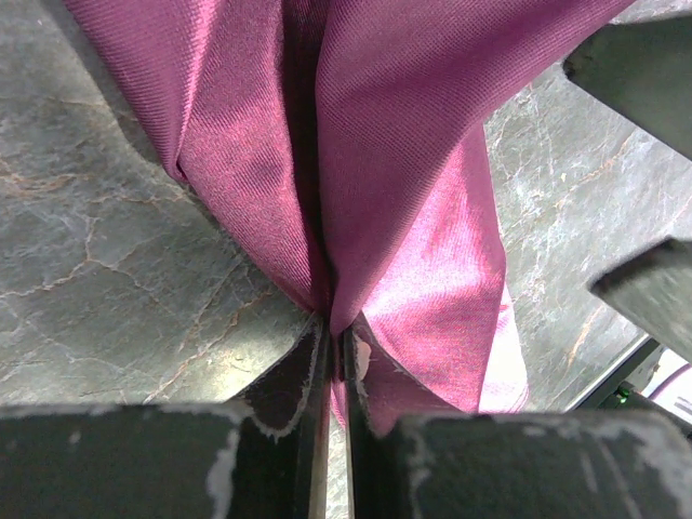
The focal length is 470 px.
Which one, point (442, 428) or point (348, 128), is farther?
point (348, 128)

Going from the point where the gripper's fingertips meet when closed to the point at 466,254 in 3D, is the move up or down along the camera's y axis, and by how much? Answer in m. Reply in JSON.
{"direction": "up", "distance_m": 0.021}

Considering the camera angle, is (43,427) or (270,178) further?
(270,178)

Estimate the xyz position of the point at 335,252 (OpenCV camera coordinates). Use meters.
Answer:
(-0.003, -0.002, 0.120)

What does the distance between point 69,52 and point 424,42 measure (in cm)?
6.7

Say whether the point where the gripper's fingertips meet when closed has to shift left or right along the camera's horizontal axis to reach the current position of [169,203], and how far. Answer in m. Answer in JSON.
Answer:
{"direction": "left", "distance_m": 0.036}

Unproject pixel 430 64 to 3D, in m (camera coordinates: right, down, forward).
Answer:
(0.017, -0.039, 0.094)

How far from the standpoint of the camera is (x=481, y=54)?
0.090 m

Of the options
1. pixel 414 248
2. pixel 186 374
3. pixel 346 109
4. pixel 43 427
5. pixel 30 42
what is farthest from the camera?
pixel 414 248

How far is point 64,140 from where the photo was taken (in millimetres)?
87

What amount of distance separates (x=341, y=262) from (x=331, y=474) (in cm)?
11.3

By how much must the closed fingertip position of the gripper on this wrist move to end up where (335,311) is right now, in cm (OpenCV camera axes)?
(0.1, -0.5, -2.4)

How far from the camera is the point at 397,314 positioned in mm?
159

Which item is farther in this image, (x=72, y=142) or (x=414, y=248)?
(x=414, y=248)

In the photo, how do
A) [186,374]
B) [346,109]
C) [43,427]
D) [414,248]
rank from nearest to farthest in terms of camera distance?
[43,427], [346,109], [186,374], [414,248]

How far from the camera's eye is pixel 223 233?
0.117 metres

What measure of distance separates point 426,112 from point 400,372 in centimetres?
5.2

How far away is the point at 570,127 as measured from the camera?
19.7 cm

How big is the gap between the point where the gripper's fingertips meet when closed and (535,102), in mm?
110

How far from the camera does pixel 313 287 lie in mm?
125

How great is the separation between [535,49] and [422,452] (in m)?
0.081

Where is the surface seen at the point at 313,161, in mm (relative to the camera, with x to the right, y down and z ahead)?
(-8, -24, 114)

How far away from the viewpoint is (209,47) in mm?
89

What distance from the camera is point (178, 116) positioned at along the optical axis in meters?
0.089

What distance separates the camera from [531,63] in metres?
0.087

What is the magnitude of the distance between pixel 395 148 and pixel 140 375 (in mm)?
85

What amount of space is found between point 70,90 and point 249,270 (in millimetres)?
59
